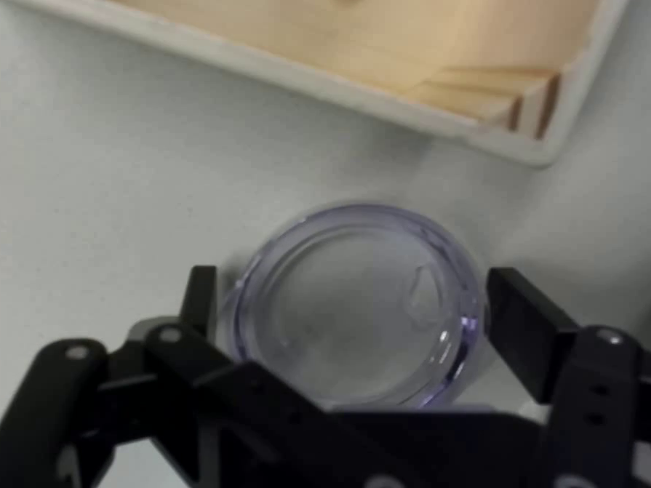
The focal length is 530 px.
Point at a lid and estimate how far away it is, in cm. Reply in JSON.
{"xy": [353, 310], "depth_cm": 17.4}
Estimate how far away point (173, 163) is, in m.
0.16
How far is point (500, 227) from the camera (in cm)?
16.7
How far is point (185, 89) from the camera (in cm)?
15.3
